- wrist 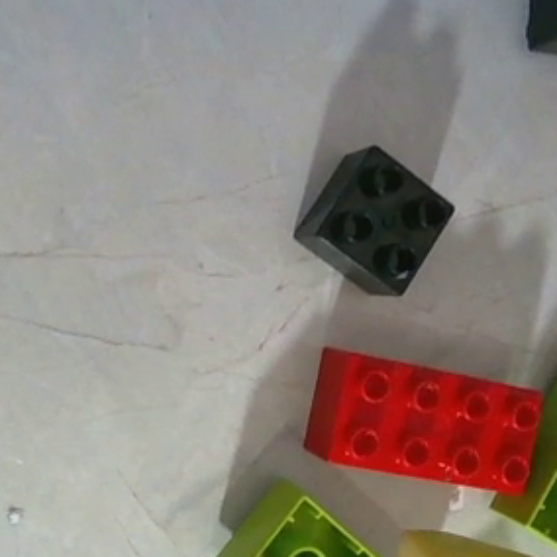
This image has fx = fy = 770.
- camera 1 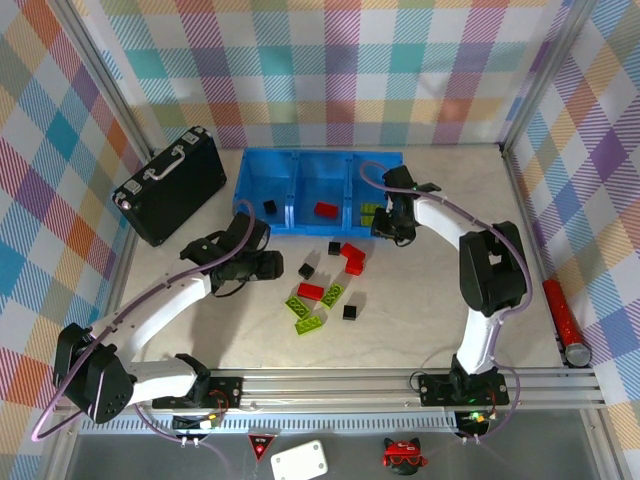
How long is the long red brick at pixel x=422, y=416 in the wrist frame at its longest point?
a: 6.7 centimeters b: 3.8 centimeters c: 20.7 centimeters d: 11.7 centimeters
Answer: a
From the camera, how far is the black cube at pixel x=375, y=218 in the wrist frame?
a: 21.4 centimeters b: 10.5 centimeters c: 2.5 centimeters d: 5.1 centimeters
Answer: a
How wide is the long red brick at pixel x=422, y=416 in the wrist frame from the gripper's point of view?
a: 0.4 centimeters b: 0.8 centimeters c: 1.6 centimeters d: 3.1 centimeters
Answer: d
